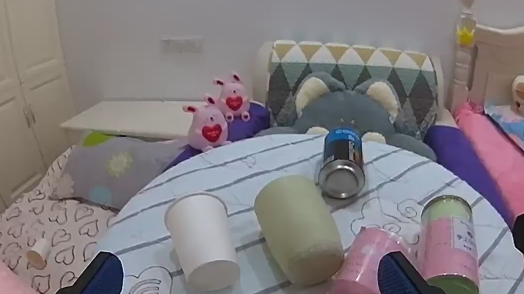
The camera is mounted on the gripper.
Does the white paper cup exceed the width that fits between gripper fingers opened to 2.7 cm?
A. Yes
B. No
A
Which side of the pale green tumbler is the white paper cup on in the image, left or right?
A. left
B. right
A
